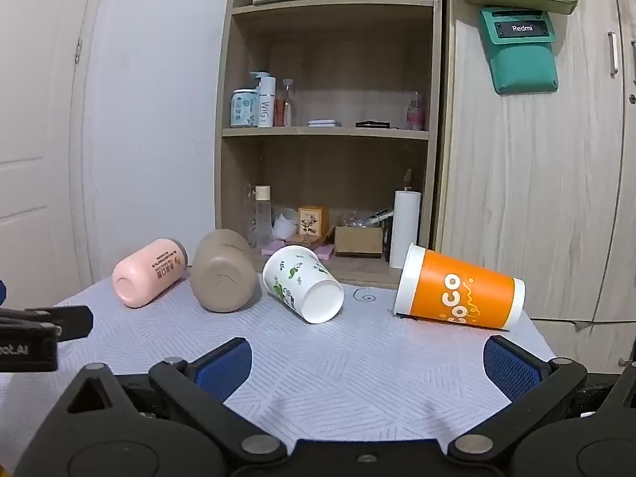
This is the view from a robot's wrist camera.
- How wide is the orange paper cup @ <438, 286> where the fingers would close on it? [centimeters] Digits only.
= 6.5
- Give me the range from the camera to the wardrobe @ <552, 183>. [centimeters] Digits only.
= 63.8
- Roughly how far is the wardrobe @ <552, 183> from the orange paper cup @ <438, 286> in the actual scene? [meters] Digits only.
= 0.439
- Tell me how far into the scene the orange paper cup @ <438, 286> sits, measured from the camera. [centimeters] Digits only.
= 36.6
